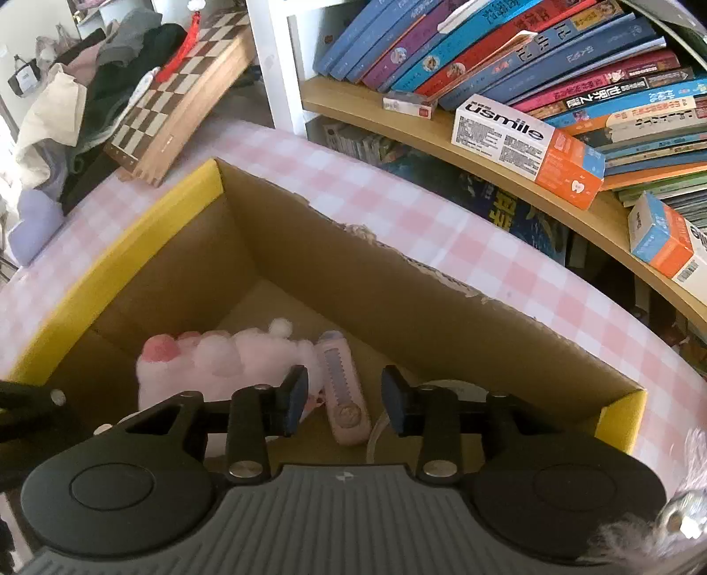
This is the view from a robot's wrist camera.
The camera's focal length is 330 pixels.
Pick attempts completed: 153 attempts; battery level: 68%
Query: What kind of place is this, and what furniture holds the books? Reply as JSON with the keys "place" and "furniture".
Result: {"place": "indoor room", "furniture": "shelf"}
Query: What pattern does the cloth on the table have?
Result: Pink and white checks
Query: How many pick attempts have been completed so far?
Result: 153 pick attempts have been completed so far.
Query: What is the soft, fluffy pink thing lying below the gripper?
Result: It looks like a pink plush toy.
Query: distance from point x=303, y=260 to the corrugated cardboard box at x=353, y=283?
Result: 0.04 metres
